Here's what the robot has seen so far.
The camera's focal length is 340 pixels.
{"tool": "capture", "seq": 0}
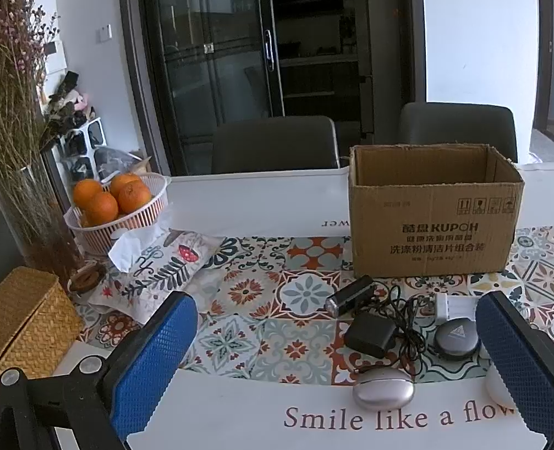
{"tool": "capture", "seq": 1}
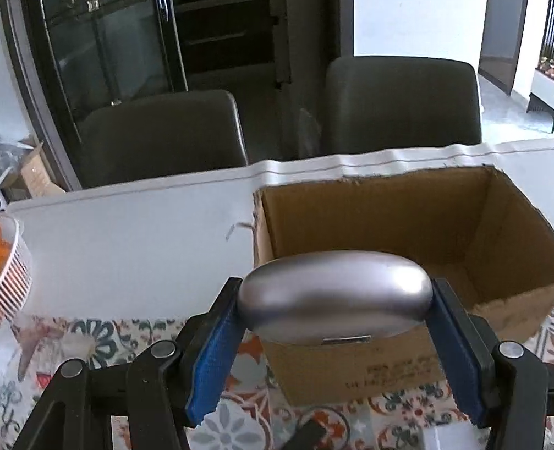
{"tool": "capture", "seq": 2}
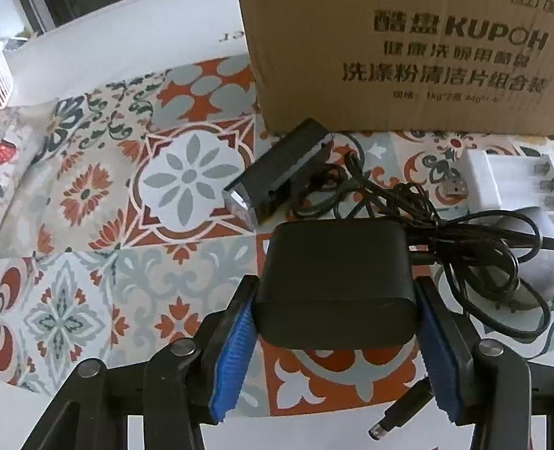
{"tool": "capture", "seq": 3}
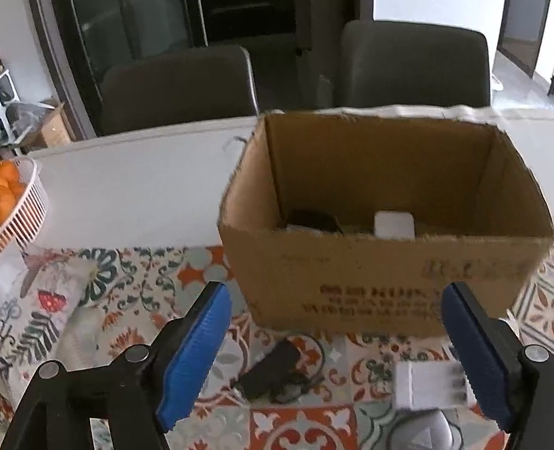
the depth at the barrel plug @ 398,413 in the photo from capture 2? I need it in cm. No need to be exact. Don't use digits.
ten centimetres
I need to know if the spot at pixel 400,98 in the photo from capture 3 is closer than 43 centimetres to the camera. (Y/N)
N
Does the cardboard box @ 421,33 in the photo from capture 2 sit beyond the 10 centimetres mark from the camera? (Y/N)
Y
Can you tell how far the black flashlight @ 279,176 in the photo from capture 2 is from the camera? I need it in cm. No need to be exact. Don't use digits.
eighteen centimetres
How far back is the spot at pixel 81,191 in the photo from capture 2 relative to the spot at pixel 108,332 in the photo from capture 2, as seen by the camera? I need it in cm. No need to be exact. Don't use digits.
six centimetres
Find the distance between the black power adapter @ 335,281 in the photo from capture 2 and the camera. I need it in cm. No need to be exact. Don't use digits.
ten centimetres
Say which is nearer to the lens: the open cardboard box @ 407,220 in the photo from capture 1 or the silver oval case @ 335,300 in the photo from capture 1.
the silver oval case
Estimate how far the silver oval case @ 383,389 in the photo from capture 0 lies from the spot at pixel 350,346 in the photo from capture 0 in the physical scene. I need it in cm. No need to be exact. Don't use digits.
eight centimetres
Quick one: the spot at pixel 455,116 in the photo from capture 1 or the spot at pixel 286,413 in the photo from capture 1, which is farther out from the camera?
the spot at pixel 455,116 in the photo from capture 1
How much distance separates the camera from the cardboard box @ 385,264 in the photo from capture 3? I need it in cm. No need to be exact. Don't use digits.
twenty-one centimetres
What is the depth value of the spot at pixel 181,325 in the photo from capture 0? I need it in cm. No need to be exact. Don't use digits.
eleven centimetres
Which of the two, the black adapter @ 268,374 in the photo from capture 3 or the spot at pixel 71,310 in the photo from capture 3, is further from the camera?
the spot at pixel 71,310 in the photo from capture 3
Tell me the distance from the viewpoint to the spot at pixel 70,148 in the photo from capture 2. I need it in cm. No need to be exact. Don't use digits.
twenty-seven centimetres
